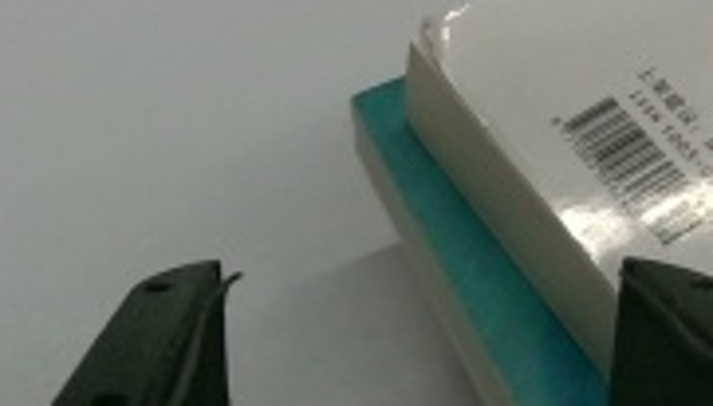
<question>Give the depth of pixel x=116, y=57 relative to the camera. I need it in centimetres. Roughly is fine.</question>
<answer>Close to 22cm.</answer>
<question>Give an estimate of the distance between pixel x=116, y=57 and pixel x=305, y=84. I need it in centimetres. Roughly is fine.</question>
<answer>Best guess: 5cm.</answer>
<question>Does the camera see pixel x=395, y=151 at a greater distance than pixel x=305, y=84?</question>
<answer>no</answer>
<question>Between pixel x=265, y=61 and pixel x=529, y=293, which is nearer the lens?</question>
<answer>Pixel x=529, y=293 is closest.</answer>
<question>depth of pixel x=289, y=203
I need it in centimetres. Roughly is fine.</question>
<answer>Approximately 19cm.</answer>
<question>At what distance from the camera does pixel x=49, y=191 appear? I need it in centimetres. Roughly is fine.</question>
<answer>Depth: 20cm.</answer>
